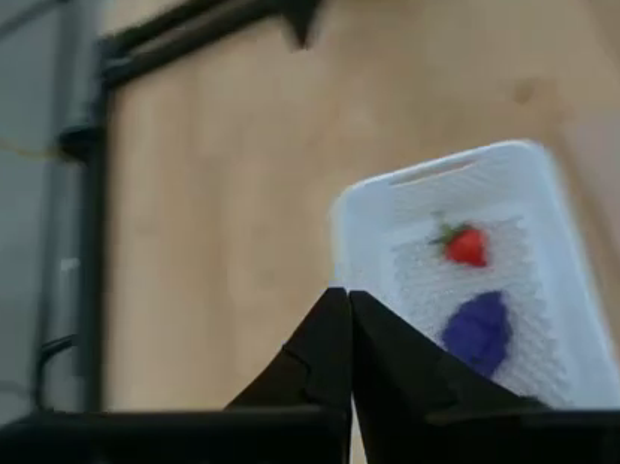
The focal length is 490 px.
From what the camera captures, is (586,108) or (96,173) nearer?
(586,108)

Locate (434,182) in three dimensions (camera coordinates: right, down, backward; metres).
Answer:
(0.088, -0.035, -0.343)

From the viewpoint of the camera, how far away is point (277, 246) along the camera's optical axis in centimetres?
45.4

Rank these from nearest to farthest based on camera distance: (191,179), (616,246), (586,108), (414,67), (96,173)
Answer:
(616,246) → (586,108) → (414,67) → (191,179) → (96,173)

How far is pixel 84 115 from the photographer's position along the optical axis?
593mm

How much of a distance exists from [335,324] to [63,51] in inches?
94.74

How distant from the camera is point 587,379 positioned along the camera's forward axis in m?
0.316

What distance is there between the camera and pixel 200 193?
51.1 cm

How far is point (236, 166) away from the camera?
0.503m

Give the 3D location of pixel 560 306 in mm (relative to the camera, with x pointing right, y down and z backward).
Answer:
(176, 52, -338)

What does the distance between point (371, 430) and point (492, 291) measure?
1.004 ft

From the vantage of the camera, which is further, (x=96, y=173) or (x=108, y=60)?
(x=108, y=60)

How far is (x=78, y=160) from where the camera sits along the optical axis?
23.47 inches

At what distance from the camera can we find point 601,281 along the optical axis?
1.103 ft

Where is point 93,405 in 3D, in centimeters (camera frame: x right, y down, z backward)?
(-21.4, 17.1, -47.3)

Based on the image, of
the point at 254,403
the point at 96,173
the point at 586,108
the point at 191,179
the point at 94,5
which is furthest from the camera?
the point at 94,5

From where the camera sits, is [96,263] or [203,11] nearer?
[96,263]

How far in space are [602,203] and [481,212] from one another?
0.275 ft

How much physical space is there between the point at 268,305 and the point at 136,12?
0.447m

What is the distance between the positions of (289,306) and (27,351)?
5.128 feet

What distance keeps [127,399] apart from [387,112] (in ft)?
1.220

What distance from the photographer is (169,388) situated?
455 millimetres

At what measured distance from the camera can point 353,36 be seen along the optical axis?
492mm
